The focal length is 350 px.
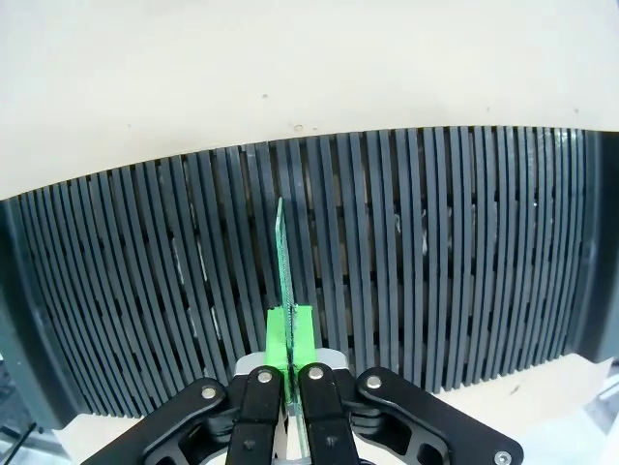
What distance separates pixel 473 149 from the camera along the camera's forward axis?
0.182 m

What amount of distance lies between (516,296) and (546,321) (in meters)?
0.042

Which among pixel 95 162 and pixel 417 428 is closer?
pixel 417 428

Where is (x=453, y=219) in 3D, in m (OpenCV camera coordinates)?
(0.082, -0.012, 0.190)

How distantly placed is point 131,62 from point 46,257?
0.136 meters

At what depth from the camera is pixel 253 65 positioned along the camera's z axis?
18.3cm

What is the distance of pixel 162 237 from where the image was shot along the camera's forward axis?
0.185 meters

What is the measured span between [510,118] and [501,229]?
0.075m

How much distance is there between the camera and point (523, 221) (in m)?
0.189

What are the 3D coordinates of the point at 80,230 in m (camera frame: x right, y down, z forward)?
(-0.139, -0.007, 0.181)

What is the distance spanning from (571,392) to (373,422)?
31.7 cm

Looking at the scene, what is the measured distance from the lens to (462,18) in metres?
0.178

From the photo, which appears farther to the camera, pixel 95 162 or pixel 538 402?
pixel 538 402

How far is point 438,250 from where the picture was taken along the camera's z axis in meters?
0.195

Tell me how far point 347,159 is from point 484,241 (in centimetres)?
9.7

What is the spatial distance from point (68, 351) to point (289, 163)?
20.3cm

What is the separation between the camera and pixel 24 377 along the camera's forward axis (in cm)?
18.0

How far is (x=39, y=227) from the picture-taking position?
0.178 m

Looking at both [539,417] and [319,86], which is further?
[539,417]

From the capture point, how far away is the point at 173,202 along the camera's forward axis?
180 millimetres

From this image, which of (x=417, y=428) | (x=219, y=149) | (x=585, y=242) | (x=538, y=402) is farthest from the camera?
(x=538, y=402)

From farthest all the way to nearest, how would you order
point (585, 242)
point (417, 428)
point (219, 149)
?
point (585, 242) > point (219, 149) > point (417, 428)

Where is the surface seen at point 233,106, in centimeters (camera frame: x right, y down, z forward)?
(-4.4, -7.8, 18.9)
